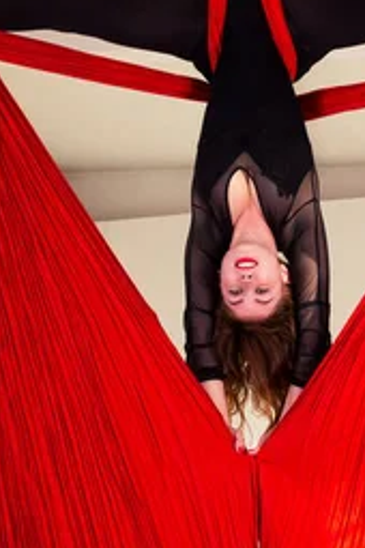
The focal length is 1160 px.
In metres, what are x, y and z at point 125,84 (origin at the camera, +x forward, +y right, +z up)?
(1.45, -0.07, 0.24)

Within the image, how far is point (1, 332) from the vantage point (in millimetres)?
1395

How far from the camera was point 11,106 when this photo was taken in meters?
1.48

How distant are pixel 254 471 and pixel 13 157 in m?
0.49

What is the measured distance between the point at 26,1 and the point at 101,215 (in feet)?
16.8

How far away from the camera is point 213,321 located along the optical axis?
149 centimetres

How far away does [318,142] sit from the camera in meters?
5.96

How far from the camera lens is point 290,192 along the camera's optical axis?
4.73 feet

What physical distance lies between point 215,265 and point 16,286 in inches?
10.1

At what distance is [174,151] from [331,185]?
96cm

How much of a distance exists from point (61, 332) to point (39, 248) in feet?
0.36

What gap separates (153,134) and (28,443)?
453 centimetres

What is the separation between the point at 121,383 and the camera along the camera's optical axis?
1.35 metres

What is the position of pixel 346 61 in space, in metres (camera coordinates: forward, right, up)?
(4.33, 0.62, 0.80)

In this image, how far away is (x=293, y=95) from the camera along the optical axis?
1474 millimetres

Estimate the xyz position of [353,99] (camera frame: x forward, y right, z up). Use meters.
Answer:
(1.47, 0.22, 0.22)

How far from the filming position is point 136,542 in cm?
131

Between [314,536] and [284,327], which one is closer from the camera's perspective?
[314,536]

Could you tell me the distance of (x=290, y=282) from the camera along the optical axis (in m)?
1.49
